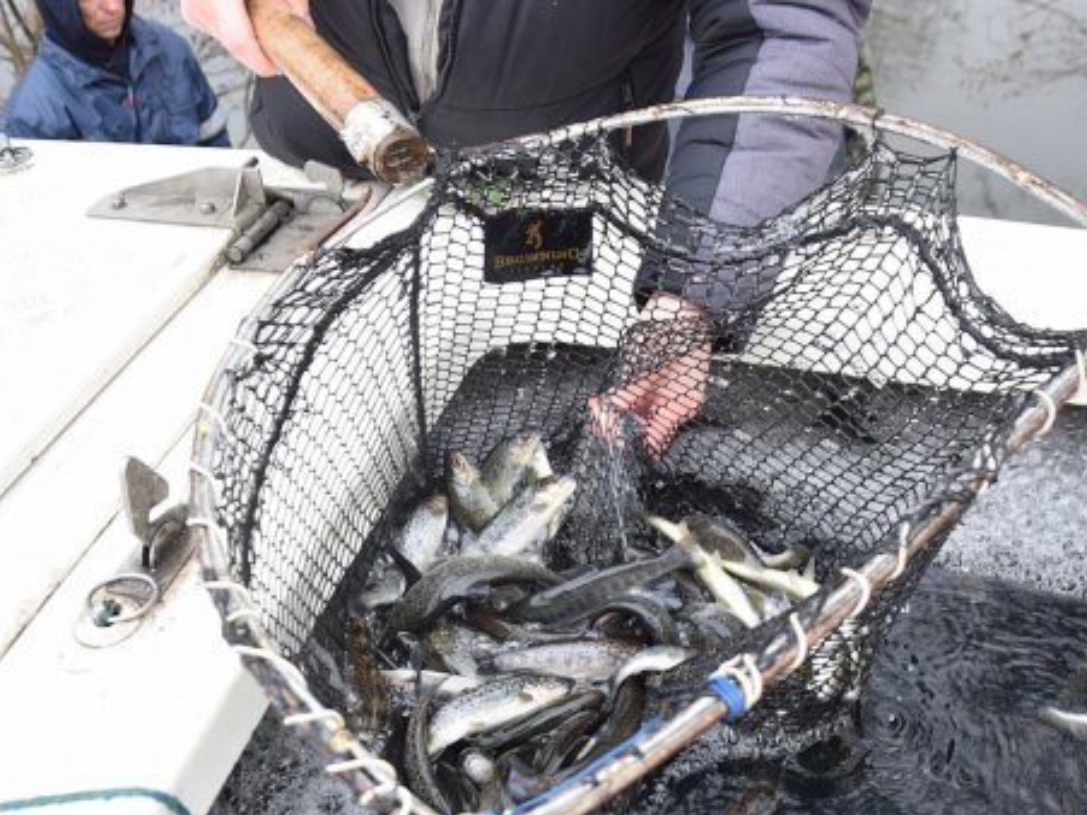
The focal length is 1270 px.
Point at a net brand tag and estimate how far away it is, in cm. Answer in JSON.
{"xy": [538, 244], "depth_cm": 81.8}
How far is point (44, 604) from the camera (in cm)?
69.9
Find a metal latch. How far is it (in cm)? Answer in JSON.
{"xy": [244, 210], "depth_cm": 95.9}
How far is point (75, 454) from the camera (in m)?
0.78
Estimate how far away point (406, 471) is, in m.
0.85
